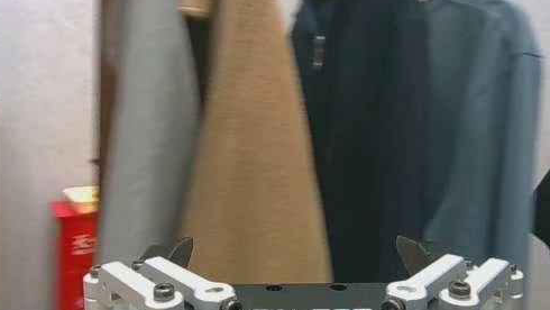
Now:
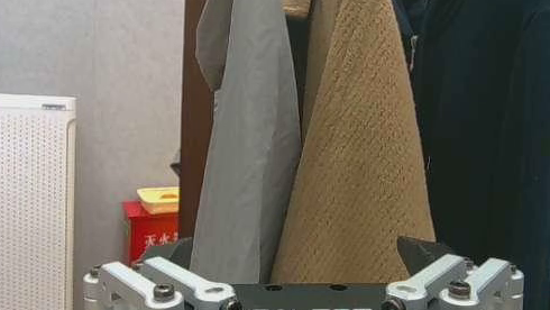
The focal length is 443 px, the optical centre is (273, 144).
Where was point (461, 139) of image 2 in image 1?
[355, 131]
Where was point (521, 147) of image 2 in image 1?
[399, 136]
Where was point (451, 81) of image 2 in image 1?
[346, 78]
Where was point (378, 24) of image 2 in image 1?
[266, 26]
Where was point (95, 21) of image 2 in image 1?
[17, 14]
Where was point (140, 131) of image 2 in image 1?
[69, 129]
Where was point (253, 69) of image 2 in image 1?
[147, 66]
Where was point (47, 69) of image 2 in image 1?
out of view
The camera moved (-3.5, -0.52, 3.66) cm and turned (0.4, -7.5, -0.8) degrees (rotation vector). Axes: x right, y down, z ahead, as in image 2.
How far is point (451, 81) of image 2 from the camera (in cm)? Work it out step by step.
Same point in image 1: (346, 78)
Lens distortion: small
Corrected for the turn = (346, 78) rotated by (-0.4, 7.5, 0.8) degrees = (408, 81)
Disparity in x = 408 - 451 = -43 px
Pixels from centre = 408 - 273 = 135 px
Depth = (focal length * move right - pixels from centre * move ahead) / disparity = (443 * (-3.5) - 135 * 3.66) / (-43) = (-1550.5 - 494.1) / (-43) = -2044.6 / (-43) = 47.5 cm
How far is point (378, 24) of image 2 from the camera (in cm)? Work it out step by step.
Same point in image 1: (266, 26)
Lens distortion: small
Corrected for the turn = (266, 26) rotated by (-0.4, 7.5, 0.8) degrees = (326, 29)
Disparity in x = 326 - 378 = -52 px
Pixels from centre = 326 - 273 = 53 px
Depth = (focal length * move right - pixels from centre * move ahead) / disparity = (443 * (-3.5) - 53 * 3.66) / (-52) = (-1550.5 - 193.98) / (-52) = -1744.48 / (-52) = 33.5 cm
